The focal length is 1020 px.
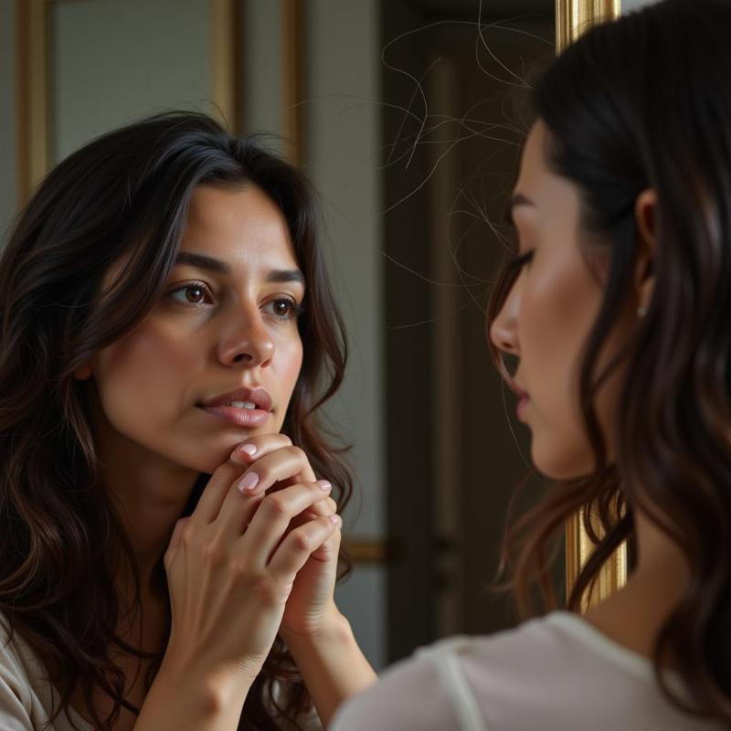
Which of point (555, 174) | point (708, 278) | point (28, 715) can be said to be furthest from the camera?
point (28, 715)

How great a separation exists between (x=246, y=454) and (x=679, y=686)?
0.48m

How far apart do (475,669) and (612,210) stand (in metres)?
0.21

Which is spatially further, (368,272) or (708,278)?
(368,272)

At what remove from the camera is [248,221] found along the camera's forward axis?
0.86 metres

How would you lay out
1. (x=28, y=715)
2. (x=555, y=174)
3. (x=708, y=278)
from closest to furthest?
(x=708, y=278)
(x=555, y=174)
(x=28, y=715)

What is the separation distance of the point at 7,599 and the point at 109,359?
21cm

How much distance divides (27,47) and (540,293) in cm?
54

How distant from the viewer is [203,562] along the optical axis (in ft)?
2.64

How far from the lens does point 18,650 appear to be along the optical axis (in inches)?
32.2

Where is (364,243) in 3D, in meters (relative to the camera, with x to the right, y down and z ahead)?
(0.00, -0.10, 0.84)

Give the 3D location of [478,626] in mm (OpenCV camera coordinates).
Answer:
(91, 210, 821)

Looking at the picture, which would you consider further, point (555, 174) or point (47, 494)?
point (47, 494)

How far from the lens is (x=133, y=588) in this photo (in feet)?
3.01

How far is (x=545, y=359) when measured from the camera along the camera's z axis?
0.49 m

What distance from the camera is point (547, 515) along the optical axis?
633 mm

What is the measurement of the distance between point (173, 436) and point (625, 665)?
490 mm

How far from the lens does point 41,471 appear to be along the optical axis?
2.85 ft

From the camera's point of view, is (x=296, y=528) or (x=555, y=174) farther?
(x=296, y=528)

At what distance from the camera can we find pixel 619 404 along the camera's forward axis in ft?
1.45

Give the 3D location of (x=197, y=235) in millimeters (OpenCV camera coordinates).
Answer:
(-136, -106, 826)

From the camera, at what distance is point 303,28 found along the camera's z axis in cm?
80

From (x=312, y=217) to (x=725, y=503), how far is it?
533 millimetres
